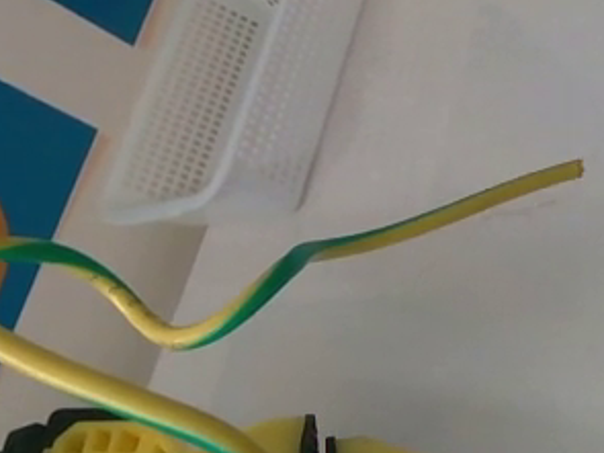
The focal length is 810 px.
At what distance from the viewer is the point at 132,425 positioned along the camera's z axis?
34.3 centimetres

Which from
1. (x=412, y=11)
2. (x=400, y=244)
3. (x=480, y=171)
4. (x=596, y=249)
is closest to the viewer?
(x=596, y=249)

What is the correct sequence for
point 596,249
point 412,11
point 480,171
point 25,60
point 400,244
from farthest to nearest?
point 25,60
point 412,11
point 400,244
point 480,171
point 596,249

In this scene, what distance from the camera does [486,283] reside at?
0.518m

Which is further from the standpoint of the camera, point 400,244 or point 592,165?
point 400,244

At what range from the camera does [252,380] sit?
687 mm

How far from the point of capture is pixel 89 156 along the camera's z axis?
2.908 ft

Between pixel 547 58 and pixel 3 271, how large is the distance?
0.573 metres

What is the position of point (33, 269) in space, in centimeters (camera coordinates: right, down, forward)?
(-27.9, 4.4, 84.6)

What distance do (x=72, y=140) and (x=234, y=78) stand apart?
19.5 cm

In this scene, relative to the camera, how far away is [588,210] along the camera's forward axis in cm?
47.7

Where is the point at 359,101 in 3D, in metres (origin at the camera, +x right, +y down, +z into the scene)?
(0.053, -0.115, 0.733)

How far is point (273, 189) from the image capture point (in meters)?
0.700

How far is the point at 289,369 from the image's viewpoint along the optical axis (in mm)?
651

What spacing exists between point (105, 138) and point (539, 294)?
1.865ft

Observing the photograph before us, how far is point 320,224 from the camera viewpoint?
69.9 cm

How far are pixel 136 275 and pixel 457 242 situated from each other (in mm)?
460

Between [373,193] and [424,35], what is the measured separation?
0.492 feet

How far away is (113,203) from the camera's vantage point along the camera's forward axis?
33.27 inches

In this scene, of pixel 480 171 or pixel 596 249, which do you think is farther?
pixel 480 171

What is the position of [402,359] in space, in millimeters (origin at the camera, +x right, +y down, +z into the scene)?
(69, 90, 553)

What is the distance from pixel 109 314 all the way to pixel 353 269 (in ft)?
1.194

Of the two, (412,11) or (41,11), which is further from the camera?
(41,11)
